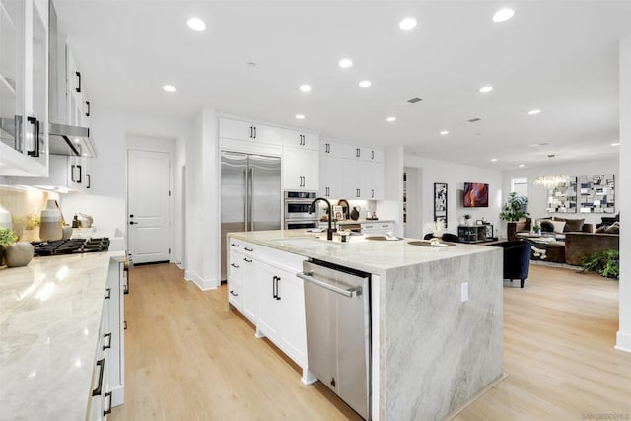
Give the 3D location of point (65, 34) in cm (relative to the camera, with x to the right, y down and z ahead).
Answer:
(-208, -147, 254)

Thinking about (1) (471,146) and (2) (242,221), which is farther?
(1) (471,146)

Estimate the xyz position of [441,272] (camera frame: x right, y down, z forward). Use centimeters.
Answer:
(72, 35, 174)

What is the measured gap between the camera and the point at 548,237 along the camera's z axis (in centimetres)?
714

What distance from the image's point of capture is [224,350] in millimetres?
2592

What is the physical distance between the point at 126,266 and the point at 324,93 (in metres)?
2.98

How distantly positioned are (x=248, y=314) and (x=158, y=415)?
4.11 ft

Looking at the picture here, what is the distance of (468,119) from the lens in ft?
16.5

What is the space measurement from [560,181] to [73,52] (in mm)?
11108

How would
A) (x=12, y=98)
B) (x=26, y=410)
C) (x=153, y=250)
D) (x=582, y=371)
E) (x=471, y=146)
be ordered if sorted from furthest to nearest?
(x=471, y=146) → (x=153, y=250) → (x=582, y=371) → (x=12, y=98) → (x=26, y=410)

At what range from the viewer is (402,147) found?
7133mm

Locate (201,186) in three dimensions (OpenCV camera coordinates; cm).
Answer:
(-169, -35, 452)

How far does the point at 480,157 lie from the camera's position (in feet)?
28.5

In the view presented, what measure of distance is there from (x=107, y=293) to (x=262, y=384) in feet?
3.83

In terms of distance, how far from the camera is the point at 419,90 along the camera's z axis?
378 centimetres

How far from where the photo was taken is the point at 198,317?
3324 mm

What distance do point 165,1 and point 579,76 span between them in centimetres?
418

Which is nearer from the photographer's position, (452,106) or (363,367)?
(363,367)

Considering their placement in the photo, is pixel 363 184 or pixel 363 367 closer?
pixel 363 367

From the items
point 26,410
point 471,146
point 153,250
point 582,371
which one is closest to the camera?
point 26,410

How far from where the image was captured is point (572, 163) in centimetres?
966

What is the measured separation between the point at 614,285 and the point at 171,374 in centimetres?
605

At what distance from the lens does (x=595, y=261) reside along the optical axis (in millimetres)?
5340
